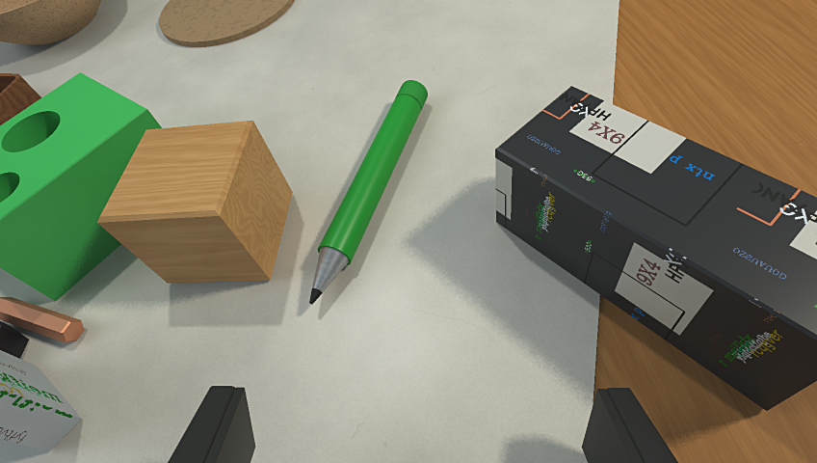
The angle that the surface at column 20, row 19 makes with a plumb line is 16°.
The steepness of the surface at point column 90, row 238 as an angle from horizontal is 90°.
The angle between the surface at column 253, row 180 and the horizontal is 90°.
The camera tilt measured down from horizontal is 53°.
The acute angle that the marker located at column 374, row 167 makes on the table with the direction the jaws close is 71°.
